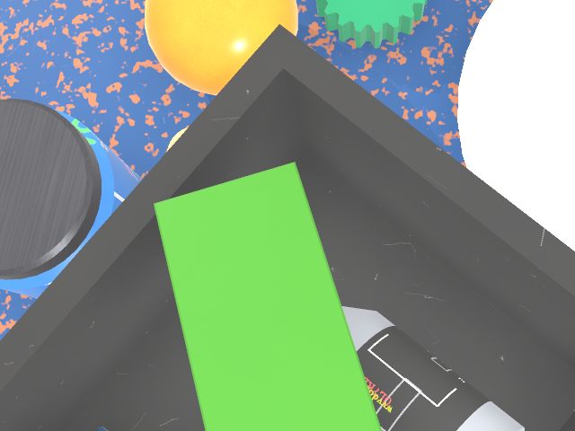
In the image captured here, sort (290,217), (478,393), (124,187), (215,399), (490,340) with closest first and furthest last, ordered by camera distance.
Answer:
1. (215,399)
2. (290,217)
3. (478,393)
4. (124,187)
5. (490,340)

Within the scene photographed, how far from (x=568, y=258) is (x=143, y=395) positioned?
21.6 centimetres

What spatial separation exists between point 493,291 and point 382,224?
0.07 m

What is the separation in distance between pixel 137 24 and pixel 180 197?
19.4 cm

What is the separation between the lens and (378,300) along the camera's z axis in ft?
1.35

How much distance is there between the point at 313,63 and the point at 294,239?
73mm

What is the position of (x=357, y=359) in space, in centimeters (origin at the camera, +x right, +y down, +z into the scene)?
(2.1, 4.3, 25.9)

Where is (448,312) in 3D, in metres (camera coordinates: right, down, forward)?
(0.076, 0.046, 0.408)

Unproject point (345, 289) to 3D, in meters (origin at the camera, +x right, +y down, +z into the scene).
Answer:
(0.028, 0.036, 0.414)

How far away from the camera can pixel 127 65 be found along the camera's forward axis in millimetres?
449

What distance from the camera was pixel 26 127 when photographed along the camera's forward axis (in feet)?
1.08

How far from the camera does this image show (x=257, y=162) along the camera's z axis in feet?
1.22

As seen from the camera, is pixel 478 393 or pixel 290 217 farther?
pixel 478 393

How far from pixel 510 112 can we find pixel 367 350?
0.512 feet

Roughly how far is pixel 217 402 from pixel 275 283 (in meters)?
0.04

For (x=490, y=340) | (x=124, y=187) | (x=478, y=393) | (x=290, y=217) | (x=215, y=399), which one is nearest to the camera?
(x=215, y=399)

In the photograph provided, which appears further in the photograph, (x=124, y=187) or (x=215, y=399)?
(x=124, y=187)

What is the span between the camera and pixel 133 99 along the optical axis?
0.45 meters

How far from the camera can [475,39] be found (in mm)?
415

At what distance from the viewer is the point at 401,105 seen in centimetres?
43.3

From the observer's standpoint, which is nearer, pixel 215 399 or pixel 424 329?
pixel 215 399

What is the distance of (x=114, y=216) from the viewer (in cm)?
30.9

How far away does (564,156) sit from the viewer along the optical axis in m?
0.42
